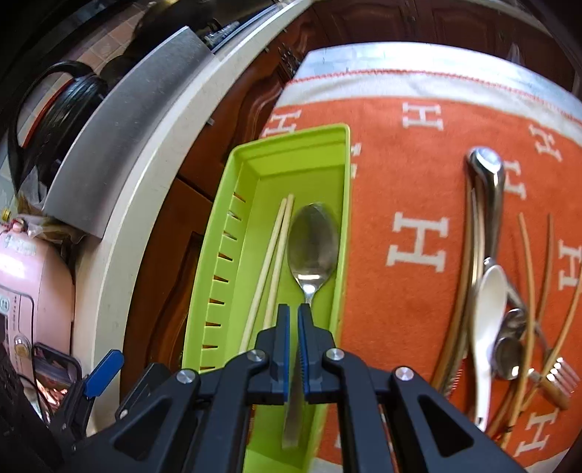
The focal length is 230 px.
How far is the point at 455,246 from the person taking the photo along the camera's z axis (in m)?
0.139

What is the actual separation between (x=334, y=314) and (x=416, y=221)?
4.07 inches

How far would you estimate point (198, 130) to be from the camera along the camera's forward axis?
0.242 metres

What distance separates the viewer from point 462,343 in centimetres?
10.9

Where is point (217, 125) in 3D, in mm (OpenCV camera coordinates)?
(-106, -164, 289)

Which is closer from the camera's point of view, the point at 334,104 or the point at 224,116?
the point at 334,104

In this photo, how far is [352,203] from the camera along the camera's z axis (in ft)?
0.621

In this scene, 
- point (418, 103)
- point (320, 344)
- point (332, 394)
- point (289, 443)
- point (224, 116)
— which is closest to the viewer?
point (332, 394)

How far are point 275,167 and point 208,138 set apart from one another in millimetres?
131

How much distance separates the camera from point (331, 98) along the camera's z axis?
25.5cm

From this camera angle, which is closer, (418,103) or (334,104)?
(418,103)

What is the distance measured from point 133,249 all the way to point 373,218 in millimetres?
230

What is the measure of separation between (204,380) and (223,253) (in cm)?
14.0

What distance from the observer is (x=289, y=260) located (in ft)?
0.597

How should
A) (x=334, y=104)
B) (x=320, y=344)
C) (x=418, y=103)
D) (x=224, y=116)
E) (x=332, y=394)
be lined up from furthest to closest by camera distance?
(x=224, y=116) → (x=334, y=104) → (x=418, y=103) → (x=320, y=344) → (x=332, y=394)

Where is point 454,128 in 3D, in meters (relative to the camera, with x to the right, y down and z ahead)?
(0.170, -0.116, 0.170)

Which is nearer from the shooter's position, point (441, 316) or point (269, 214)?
point (441, 316)

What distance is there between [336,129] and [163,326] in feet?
0.997

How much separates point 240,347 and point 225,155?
0.880 feet

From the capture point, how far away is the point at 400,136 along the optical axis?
193mm

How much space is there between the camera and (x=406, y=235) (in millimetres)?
160

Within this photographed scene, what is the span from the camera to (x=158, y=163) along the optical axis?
20.4 cm

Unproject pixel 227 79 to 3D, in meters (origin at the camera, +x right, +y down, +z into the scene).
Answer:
(-0.092, -0.231, 0.262)
